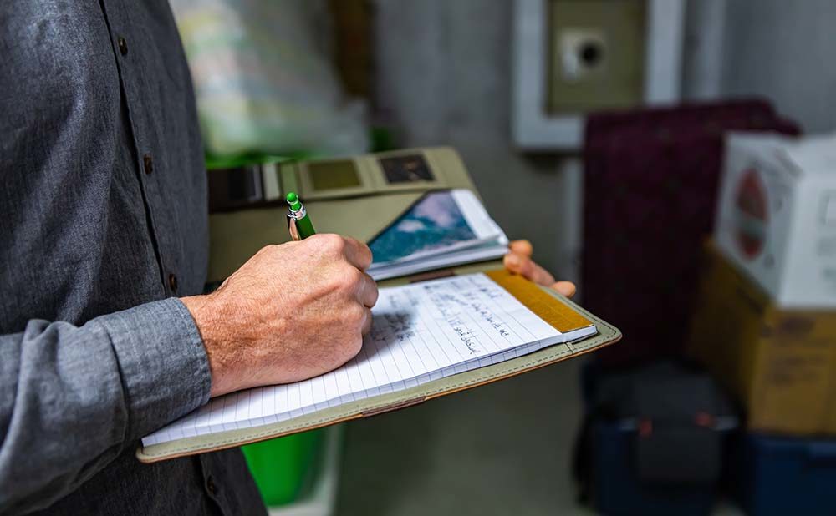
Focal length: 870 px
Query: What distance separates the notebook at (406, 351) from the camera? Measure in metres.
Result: 0.534 m
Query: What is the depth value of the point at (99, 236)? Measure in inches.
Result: 20.4 in
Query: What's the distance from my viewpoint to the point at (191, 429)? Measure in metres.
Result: 0.490 m
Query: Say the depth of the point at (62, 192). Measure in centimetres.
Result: 50.7 cm
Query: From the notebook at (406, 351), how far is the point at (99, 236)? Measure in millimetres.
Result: 196 mm
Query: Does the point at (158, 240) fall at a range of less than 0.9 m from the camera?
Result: yes
